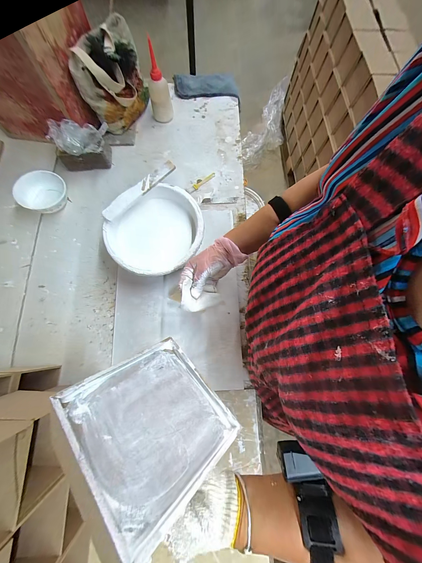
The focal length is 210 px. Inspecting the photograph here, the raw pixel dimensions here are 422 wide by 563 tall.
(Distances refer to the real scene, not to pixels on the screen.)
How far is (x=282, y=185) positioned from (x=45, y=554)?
1.709m

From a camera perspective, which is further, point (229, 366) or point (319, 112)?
point (319, 112)

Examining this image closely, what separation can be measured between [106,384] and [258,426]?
1.392ft

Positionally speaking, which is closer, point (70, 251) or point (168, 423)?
point (168, 423)

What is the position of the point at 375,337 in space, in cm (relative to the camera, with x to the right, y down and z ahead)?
(10.2, 3.5, 13.1)

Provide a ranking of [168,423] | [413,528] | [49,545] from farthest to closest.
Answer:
[49,545] → [168,423] → [413,528]

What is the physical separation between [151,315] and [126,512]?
38.9cm

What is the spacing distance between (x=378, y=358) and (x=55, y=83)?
2.469 ft

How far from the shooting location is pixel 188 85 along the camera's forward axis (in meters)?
0.693

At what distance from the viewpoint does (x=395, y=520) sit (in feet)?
0.408

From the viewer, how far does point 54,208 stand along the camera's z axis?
1.768 feet

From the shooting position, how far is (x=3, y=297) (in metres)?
0.503

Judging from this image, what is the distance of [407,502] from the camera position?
11.9 cm

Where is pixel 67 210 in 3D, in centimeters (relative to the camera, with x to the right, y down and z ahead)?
(-38.6, -19.0, 56.6)

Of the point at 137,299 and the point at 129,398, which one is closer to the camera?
the point at 129,398

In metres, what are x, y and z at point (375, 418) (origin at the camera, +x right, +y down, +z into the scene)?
(0.097, 0.081, 0.125)

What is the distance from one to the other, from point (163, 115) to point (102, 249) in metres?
0.460

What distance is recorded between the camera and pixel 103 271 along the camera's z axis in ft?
1.771

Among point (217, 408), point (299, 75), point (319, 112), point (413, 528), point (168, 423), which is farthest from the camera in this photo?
point (299, 75)

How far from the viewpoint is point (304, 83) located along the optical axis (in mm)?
1120

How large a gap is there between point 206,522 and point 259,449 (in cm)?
28.6

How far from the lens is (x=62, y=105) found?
1.662 feet

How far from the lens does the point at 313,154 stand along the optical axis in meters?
1.079
